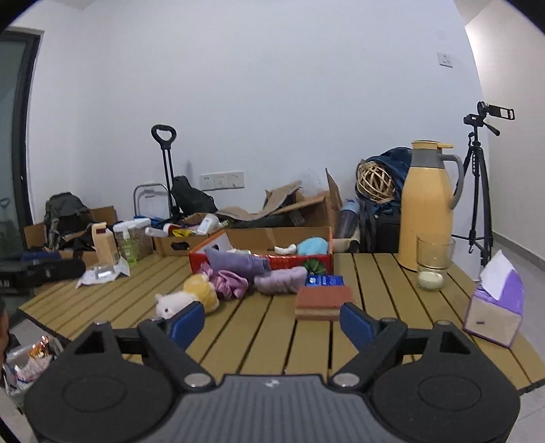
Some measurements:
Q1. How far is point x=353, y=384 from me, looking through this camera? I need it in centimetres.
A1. 5.2 cm

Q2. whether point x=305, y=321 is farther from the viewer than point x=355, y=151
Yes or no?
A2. No

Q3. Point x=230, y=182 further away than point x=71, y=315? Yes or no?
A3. Yes

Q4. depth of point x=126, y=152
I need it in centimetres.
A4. 137.2 cm

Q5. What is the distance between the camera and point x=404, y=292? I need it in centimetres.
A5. 46.0 cm

